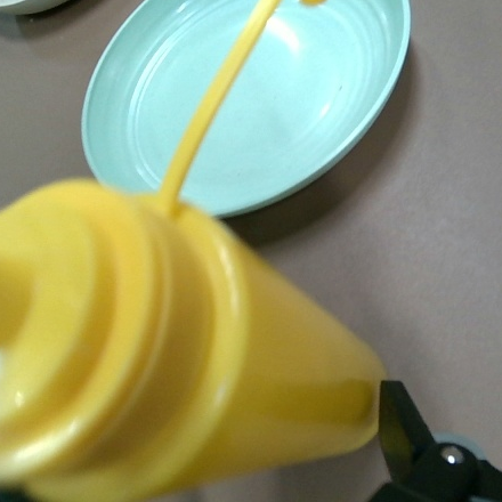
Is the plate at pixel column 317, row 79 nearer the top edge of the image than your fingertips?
Yes.

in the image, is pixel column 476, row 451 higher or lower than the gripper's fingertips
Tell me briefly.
In the image, pixel column 476, row 451 appears lower than the gripper's fingertips.

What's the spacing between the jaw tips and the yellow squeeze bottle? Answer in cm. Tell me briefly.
Roughly 12.5 centimeters.

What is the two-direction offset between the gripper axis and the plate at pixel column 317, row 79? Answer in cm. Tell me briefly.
Translate 3.1 centimeters to the right and 13.4 centimeters up.

